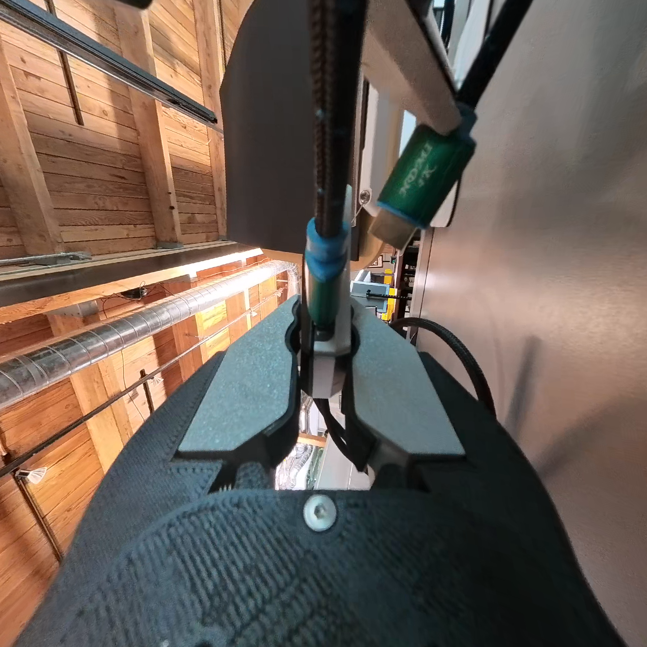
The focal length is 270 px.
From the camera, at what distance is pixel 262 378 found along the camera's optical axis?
84 mm

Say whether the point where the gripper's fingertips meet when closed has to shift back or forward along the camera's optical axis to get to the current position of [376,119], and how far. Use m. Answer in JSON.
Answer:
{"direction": "forward", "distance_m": 0.084}

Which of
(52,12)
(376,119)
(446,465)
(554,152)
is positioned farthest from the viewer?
(52,12)

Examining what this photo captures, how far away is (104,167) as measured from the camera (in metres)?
2.520

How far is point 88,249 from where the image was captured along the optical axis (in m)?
2.461

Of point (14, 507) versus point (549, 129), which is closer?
point (549, 129)

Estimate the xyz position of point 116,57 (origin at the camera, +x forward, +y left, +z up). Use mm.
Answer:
(2085, 1590, 2043)

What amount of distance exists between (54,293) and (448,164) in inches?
72.62

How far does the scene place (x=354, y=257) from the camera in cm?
29.3

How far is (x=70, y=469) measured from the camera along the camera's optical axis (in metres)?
2.501

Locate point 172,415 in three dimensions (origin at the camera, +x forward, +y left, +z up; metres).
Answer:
(0.072, 0.040, -0.025)

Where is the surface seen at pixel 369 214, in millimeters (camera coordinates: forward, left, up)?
(280, -47, 112)

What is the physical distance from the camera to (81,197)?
2.356 metres

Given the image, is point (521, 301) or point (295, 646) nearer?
point (295, 646)

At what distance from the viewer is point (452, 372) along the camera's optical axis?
24.1 centimetres

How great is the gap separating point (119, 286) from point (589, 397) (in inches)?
80.70

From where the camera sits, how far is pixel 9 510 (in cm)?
209.1

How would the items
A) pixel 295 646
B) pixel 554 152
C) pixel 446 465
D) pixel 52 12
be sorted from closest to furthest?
pixel 295 646, pixel 446 465, pixel 554 152, pixel 52 12

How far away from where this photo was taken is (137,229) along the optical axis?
2925 millimetres

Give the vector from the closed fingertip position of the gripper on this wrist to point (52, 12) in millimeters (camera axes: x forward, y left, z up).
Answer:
(1858, 2010, 2287)

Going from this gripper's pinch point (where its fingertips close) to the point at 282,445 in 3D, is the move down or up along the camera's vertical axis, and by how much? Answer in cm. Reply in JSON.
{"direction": "down", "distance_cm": 4.7}

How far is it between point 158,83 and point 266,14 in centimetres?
318.6

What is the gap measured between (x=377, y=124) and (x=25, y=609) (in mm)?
4119

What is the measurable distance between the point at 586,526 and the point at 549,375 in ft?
0.159

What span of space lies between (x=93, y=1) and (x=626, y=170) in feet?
13.283

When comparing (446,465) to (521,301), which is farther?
(521,301)

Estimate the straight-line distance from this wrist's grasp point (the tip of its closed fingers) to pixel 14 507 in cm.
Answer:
343.2
